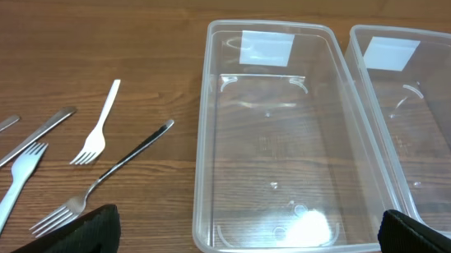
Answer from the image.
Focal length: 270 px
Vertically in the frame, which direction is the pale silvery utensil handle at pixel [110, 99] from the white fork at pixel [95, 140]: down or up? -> up
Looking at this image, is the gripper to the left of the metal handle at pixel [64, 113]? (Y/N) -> N
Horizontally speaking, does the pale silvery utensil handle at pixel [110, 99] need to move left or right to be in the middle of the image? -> right
